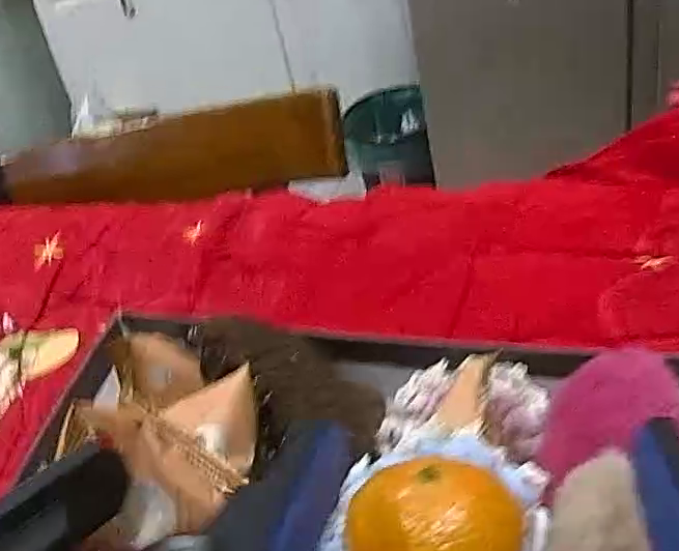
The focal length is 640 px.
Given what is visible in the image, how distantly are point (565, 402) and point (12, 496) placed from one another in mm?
144

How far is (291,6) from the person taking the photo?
60.75 inches

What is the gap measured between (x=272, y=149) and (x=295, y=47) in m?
1.229

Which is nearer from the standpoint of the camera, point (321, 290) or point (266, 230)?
point (321, 290)

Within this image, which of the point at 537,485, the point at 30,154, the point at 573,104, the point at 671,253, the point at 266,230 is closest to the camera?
the point at 537,485

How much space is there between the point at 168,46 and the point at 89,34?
30.1cm

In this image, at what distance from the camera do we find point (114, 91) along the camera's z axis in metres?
1.921

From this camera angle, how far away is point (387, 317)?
0.304 m

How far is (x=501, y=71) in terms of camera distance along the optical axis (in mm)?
1077

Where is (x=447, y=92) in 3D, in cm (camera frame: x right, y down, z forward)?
(19.4, -34.3, 114.9)

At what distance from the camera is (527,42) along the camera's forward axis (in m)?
1.020

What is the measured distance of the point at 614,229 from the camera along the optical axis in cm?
30.5

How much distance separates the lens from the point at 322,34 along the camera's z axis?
1.575 m

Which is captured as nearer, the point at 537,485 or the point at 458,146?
the point at 537,485

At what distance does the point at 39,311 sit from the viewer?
384mm

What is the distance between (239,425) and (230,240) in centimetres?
20.1

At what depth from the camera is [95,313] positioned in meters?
0.368

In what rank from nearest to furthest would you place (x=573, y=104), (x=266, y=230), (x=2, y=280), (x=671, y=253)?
(x=671, y=253)
(x=266, y=230)
(x=2, y=280)
(x=573, y=104)

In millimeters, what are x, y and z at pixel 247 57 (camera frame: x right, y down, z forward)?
(-274, -594, 1689)

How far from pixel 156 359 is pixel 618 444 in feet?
0.591

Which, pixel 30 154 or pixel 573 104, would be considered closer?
pixel 30 154

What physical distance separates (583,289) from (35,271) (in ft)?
1.177

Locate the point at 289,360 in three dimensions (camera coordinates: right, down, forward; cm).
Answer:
(-1.8, 2.9, 21.8)
